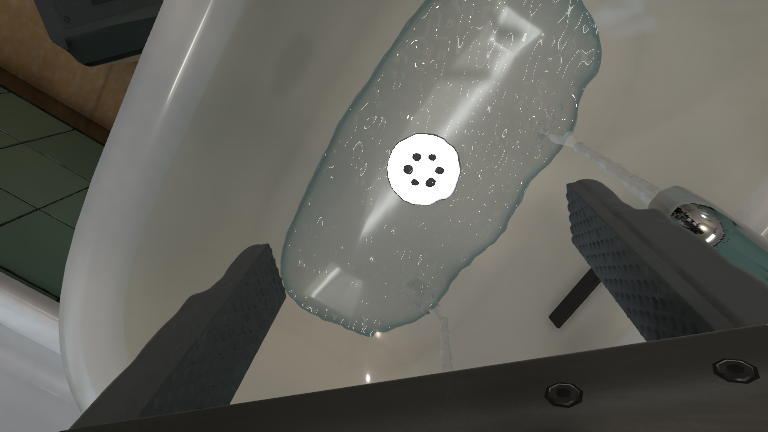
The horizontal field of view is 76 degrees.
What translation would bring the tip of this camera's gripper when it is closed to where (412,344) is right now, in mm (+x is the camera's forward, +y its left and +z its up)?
(244, -12, -102)

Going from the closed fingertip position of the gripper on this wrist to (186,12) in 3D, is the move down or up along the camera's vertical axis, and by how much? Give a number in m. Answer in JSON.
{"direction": "up", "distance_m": 0.111}

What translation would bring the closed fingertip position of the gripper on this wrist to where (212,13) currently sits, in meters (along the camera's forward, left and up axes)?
(0.059, 0.098, 0.111)

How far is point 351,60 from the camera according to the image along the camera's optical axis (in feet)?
1.15

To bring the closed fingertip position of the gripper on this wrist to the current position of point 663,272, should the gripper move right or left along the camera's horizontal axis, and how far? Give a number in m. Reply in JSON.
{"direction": "right", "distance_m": 0.047}

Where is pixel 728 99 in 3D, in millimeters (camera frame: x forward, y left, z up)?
(282, -198, 67)

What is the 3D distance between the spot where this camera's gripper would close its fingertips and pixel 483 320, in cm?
23.1

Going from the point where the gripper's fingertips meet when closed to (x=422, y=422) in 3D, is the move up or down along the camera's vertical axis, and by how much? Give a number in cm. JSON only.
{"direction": "down", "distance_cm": 1.7}

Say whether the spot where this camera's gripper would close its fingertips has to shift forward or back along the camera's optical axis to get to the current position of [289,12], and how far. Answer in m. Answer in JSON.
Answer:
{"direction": "forward", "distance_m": 0.091}

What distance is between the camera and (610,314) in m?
0.30

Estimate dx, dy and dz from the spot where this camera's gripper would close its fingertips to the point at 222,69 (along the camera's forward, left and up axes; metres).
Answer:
(0.079, 0.099, 0.089)

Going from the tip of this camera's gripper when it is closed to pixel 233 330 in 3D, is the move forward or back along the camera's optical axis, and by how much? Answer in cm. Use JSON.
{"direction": "back", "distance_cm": 3.8}

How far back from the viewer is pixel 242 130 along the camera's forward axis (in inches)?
12.34

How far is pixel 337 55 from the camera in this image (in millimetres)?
341

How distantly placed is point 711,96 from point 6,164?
1.04m

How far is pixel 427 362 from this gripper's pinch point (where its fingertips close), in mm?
260

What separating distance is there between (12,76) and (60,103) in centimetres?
11.5

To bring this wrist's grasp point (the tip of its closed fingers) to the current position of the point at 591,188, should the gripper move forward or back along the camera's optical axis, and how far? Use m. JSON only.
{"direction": "back", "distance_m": 0.025}

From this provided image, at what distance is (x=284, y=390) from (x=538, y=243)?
9.15 inches

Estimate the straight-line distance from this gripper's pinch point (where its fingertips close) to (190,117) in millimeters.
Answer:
159
